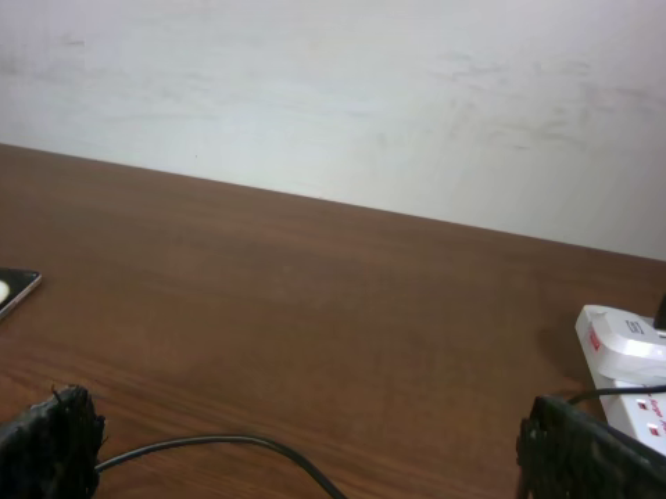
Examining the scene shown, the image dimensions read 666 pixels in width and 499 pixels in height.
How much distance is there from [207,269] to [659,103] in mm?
524

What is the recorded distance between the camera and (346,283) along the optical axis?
18.41 inches

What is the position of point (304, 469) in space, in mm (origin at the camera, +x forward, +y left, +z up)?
(276, 18, -135)

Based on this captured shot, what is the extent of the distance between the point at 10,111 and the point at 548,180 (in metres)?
0.810

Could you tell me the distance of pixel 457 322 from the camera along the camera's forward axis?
16.80 inches

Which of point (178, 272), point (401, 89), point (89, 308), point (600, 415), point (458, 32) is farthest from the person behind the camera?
point (401, 89)

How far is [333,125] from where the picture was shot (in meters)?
0.598

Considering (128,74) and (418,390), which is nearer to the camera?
(418,390)

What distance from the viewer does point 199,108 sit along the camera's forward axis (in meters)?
0.630

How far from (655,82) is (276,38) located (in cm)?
43.5

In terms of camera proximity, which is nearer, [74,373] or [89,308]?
[74,373]

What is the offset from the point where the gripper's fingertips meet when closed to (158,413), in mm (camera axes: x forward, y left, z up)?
(204, 114, -77)

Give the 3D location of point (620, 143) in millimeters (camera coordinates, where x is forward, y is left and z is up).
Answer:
(532, -334, 123)

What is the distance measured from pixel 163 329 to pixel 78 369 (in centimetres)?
7.0

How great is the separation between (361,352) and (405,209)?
30.3cm

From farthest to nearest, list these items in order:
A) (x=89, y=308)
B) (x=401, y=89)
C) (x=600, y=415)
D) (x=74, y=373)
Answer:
(x=401, y=89) > (x=89, y=308) > (x=600, y=415) > (x=74, y=373)

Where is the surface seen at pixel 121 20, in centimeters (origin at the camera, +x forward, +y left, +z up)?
(59.7, 28.8, 31.3)

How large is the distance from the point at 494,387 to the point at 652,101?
0.384m

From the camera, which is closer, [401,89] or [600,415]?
[600,415]

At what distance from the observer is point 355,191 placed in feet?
2.084

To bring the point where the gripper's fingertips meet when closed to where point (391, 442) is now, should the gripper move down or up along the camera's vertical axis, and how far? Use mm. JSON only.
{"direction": "down", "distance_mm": 94}

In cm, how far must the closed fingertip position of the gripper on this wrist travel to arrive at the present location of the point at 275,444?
21.6

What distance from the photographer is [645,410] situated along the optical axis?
1.029 ft

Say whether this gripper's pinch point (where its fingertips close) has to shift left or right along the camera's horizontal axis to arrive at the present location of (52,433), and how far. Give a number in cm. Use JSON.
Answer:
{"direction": "left", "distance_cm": 4.6}

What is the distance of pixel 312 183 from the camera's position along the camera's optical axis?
2.112ft

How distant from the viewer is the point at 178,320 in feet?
1.264

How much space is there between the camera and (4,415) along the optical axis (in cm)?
28.4
